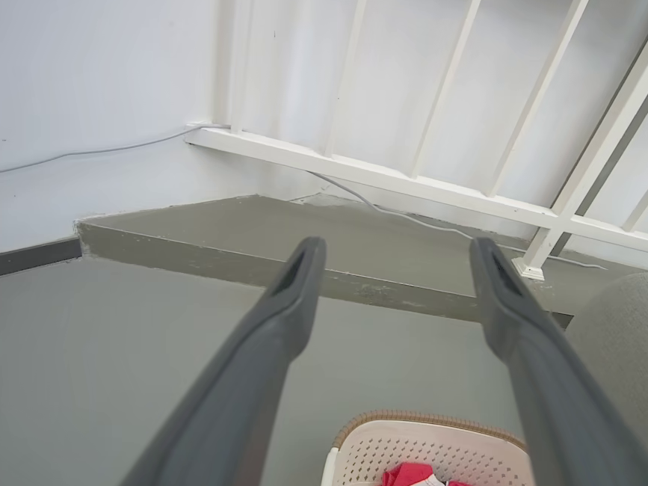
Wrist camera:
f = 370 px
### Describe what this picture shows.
Two dark gripper fingers reach over a grey floor towards a perforated basket holding something red, with a raised ledge, a railing and a pale wall behind.

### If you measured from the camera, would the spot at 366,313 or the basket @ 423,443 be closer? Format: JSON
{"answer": "basket @ 423,443"}

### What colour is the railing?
White

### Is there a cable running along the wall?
Yes, a thin one

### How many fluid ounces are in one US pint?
There are 16 US fluid ounces in one US pint.

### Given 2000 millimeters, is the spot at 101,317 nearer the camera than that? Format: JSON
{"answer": true}

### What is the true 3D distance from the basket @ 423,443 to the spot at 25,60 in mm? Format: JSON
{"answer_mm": 741}

